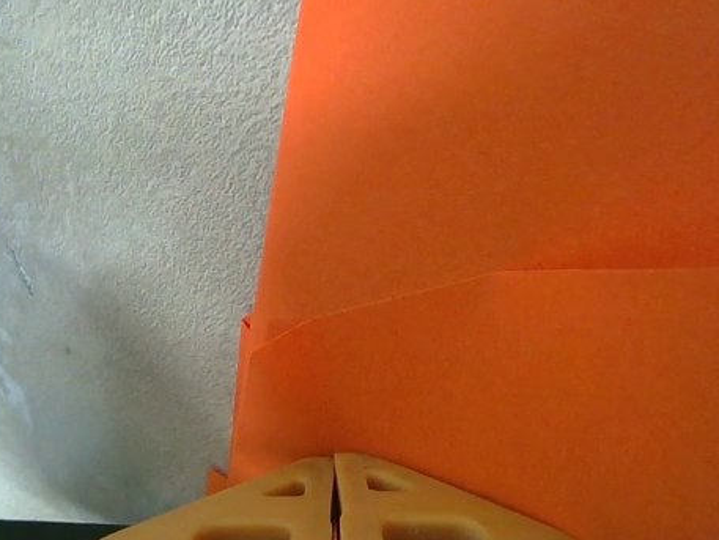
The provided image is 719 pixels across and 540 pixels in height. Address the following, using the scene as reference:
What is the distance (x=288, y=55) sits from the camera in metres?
0.065

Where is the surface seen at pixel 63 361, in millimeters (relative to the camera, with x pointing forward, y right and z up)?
(123, -60, -19)

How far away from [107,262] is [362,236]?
0.051m

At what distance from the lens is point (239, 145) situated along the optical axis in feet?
0.243

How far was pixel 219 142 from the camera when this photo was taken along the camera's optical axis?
76mm

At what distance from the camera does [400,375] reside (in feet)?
0.247

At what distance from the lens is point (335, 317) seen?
77mm

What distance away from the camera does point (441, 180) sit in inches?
2.47

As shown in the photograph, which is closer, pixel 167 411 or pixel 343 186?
pixel 343 186

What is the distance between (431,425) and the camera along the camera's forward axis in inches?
2.99

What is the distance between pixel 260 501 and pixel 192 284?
0.033 m

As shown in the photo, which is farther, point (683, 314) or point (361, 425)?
point (361, 425)

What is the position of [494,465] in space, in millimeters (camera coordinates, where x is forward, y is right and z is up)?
(73, 16, -23)

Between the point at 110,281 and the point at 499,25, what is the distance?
2.97 inches

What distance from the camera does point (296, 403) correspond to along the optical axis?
86 millimetres

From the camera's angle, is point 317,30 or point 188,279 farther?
point 188,279

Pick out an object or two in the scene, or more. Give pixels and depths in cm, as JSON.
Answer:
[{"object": "layered paper", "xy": [546, 200], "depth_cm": 5.9}]

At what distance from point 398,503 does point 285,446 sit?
0.89 inches
